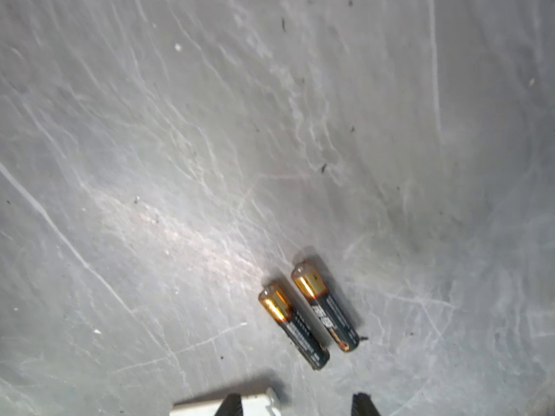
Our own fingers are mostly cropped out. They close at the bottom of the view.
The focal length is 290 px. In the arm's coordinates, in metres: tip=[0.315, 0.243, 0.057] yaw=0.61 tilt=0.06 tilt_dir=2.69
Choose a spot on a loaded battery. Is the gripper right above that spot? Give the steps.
Loaded battery: pixel (273, 298)
Spot straight below the gripper: (301, 332)
Gap right in the picture ≈ -0.012 m
Gap up in the picture ≈ 0.016 m
Picture right, in the arm's axes = (cos(yaw), sin(yaw)) = (cos(0.61), sin(0.61)) = (0.820, 0.573)
Picture up, in the arm's axes = (-sin(yaw), cos(yaw)) = (-0.573, 0.820)
Move = gap right × picture right + gap up × picture up = -0.012 × (0.820, 0.573) + 0.016 × (-0.573, 0.820) = (-0.019, 0.006) m
New position = tip + move = (0.315, 0.243) + (-0.019, 0.006) = (0.296, 0.249) m
Length of the move = √((-0.019)² + 0.006²) = 0.01992 m
Lined up (within 0.02 m)? 0.01992 < 0.02, so yes
